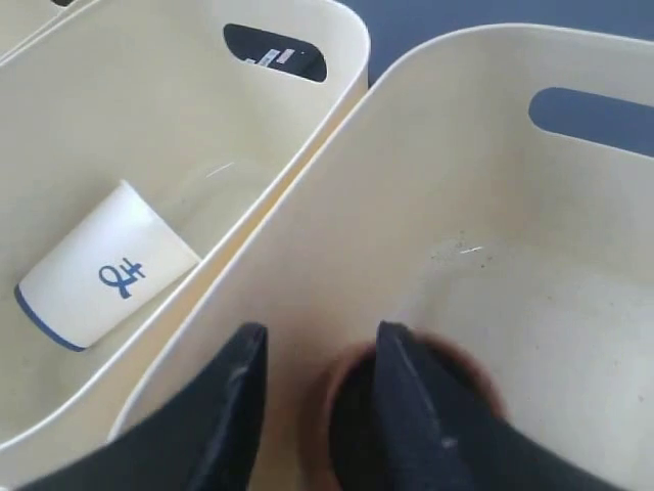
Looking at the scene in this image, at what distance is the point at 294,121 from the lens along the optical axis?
325 mm

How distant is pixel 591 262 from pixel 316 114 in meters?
0.18

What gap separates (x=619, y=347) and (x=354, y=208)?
6.16 inches

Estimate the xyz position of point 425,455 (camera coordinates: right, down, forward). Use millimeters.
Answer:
(15, 35, 76)

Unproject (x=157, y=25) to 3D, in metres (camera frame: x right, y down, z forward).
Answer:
(-0.100, -0.117, 0.301)

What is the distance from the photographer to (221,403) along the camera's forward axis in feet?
0.27

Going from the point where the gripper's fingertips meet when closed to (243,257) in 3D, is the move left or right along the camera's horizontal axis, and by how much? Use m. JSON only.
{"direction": "left", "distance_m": 0.027}

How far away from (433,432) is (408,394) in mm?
15

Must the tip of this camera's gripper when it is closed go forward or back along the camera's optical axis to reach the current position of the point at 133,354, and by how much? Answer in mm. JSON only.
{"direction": "forward", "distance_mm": 36}

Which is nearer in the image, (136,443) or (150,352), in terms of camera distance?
(136,443)

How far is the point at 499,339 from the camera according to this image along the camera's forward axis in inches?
10.66

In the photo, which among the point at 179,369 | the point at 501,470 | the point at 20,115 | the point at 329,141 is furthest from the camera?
the point at 20,115

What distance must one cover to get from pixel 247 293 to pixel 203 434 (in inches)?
4.03

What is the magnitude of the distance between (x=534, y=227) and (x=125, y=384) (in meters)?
0.23

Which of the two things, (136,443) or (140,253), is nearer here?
(136,443)

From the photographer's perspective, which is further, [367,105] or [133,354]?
[367,105]

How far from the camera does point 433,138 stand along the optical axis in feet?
0.82

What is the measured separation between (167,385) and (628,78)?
0.21 m

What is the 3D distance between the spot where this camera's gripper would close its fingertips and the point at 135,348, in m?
0.07

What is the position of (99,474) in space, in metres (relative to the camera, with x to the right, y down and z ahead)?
(-0.027, 0.030, 0.061)

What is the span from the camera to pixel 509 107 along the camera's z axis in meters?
0.24

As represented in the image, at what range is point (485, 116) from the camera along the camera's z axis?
25.0 centimetres

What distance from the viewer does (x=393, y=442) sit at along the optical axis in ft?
0.33

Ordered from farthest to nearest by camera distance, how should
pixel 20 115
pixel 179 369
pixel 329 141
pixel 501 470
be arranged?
pixel 20 115, pixel 329 141, pixel 179 369, pixel 501 470

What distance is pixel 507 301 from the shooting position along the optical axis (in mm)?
283

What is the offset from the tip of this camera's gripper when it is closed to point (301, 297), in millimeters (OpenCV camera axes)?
(-9, -2, 84)

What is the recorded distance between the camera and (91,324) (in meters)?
0.29
